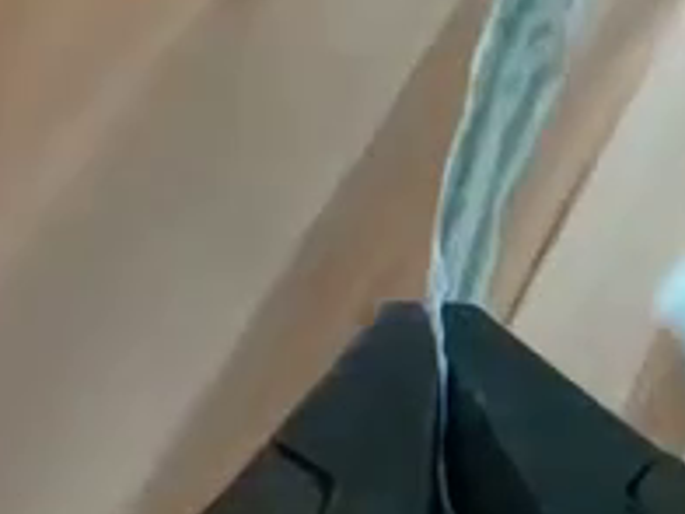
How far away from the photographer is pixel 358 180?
228 millimetres

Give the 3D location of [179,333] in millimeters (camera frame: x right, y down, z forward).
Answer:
(-30, 14, 210)

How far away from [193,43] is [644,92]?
0.10 metres

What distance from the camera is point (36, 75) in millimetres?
217

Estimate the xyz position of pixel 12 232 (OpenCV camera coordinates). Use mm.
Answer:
(-61, -5, 208)

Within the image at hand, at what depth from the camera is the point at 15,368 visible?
0.20 m

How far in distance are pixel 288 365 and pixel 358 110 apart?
0.06 metres

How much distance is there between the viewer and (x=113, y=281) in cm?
21.0

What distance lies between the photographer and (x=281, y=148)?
0.741 ft

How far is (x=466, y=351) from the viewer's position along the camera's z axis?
0.315ft

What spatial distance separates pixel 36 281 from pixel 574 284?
0.350 ft

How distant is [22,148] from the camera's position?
0.697 ft

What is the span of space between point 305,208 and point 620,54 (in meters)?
0.08

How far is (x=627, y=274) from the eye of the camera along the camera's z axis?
0.24m

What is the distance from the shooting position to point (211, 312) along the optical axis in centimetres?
21.3

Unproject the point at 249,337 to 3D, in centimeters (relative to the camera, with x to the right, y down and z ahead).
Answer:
(-1.7, 1.5, 21.3)
